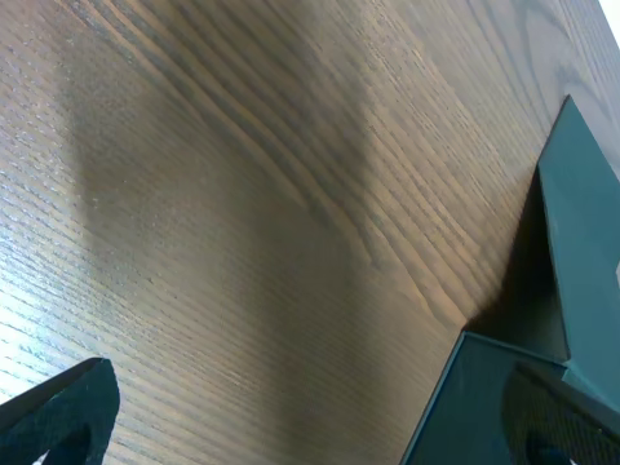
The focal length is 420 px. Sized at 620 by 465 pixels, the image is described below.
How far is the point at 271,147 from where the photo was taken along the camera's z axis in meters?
0.234

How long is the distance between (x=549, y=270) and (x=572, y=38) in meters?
0.216

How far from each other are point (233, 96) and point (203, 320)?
11.9 cm

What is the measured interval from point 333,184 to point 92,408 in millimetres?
194

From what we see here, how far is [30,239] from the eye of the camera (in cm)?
17.7

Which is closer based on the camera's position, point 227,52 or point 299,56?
point 227,52

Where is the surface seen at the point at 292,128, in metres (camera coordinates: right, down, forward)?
(-0.010, -0.059, 0.240)

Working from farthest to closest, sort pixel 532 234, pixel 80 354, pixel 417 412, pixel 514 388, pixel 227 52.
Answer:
pixel 532 234 > pixel 417 412 > pixel 227 52 > pixel 80 354 > pixel 514 388

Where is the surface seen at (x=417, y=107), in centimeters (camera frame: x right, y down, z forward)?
(7.4, -8.6, 28.9)

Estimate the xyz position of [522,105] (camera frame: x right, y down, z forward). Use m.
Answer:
(0.179, -0.107, 0.353)

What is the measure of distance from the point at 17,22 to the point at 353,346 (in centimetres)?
24.5

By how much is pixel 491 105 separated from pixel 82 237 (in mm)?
303

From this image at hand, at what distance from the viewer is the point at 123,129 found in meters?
0.193

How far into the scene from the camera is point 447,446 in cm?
30.0

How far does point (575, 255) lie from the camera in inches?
13.70

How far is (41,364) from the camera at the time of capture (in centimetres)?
18.3

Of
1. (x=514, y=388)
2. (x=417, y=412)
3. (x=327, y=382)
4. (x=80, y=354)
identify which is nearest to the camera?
(x=514, y=388)

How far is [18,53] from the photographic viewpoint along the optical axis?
0.169 metres

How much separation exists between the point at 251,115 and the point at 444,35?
16.5 cm

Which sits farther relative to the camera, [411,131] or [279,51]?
[411,131]

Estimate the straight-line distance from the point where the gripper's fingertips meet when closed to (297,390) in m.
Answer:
0.175

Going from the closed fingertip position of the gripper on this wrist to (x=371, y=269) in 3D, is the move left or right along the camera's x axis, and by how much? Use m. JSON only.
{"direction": "right", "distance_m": 0.043}

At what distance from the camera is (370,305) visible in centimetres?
28.2

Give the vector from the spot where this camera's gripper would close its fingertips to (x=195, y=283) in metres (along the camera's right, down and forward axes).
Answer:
(-0.058, -0.007, 0.122)

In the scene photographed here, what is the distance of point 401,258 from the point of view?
0.294m

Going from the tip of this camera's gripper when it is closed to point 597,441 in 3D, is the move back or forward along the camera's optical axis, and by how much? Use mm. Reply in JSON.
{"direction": "back", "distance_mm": 30}

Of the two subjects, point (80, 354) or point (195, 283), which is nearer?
point (80, 354)
